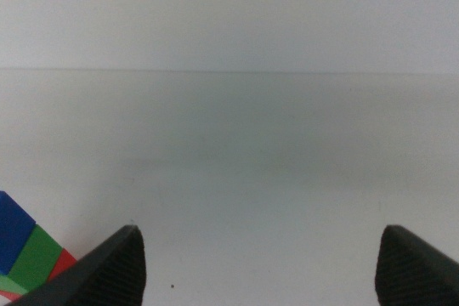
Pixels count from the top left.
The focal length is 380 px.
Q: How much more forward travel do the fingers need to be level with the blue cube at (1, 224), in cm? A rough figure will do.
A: 17 cm from the fingertips.
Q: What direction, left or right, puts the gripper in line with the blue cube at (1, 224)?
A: The blue cube at (1, 224)? left.
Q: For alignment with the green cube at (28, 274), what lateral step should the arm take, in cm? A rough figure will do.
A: Roughly 19 cm left for the green cube at (28, 274).
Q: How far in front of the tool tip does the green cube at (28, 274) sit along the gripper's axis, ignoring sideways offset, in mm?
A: About 179 mm along the axis.
